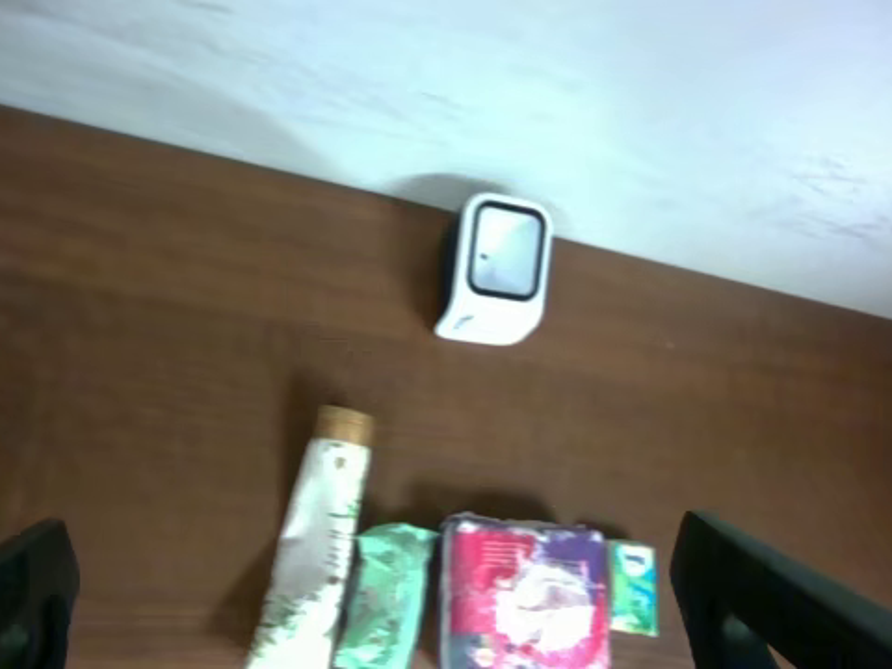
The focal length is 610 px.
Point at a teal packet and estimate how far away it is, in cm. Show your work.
Pixel: (396, 547)
Edges: (354, 593), (422, 606)
Size in pixels = √((422 − 354)² + (606 − 593)²) = 69 px
Actual size ≈ 5.2 cm
Depth = focal length × actual size / size in pixels = 610 × 5.2 / 69 = 46.0 cm
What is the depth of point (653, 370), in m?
0.658
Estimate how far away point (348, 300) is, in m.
0.574
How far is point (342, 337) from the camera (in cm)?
56.1
